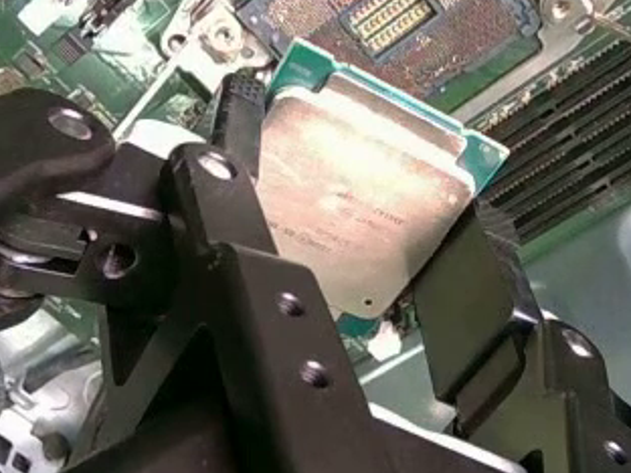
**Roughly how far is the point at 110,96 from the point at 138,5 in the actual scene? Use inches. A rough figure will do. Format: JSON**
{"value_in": 1}

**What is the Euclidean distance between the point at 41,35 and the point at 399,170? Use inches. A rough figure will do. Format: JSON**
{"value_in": 4}

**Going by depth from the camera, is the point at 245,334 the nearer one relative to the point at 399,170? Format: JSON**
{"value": true}

